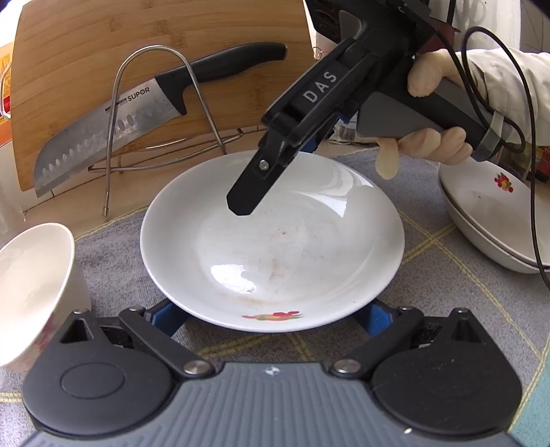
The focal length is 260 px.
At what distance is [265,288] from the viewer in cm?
15.2

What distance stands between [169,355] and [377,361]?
0.196ft

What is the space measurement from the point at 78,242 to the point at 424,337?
267 mm

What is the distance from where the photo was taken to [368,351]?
0.066 metres

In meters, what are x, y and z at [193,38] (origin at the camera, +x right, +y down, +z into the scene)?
(-0.080, -0.194, 0.195)

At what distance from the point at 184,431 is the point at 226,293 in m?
0.110

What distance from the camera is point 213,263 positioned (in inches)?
6.49

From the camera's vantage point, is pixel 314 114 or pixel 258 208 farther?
pixel 258 208

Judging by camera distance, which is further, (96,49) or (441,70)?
(96,49)

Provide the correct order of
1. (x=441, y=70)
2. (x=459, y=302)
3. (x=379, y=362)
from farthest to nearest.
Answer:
(x=459, y=302) > (x=441, y=70) > (x=379, y=362)

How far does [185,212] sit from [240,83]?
0.147 metres

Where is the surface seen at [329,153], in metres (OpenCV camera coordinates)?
(0.072, -0.099, 0.311)

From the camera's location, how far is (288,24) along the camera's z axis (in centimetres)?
22.0

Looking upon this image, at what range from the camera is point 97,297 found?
0.498ft

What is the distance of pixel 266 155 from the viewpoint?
12.9cm

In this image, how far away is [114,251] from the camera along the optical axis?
0.185 meters

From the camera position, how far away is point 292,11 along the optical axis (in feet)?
0.707

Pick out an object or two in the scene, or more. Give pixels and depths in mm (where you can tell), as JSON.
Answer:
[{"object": "grey checked cloth", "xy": [429, 309], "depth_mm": 145}, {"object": "bowl", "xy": [31, 285]}, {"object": "wire rack", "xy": [117, 103]}, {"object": "white plate", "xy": [275, 241], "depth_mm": 180}, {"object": "bamboo cutting board", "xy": [102, 69], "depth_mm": 173}, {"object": "knife", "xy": [137, 116], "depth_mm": 198}]
